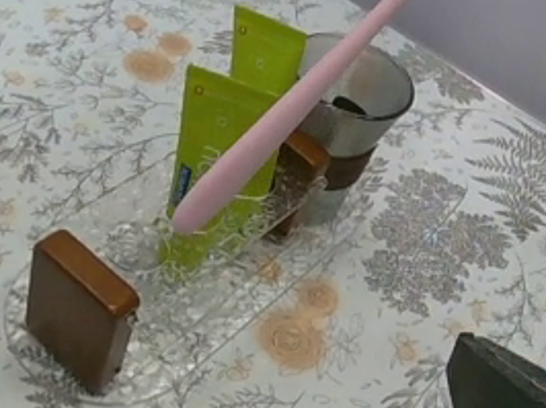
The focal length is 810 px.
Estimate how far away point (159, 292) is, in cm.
49.8
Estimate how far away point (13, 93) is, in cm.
58.4
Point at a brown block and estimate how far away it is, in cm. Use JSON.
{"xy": [83, 304], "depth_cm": 40.0}
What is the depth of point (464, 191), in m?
0.642
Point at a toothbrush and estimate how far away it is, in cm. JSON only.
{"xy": [243, 160], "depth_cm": 29.7}
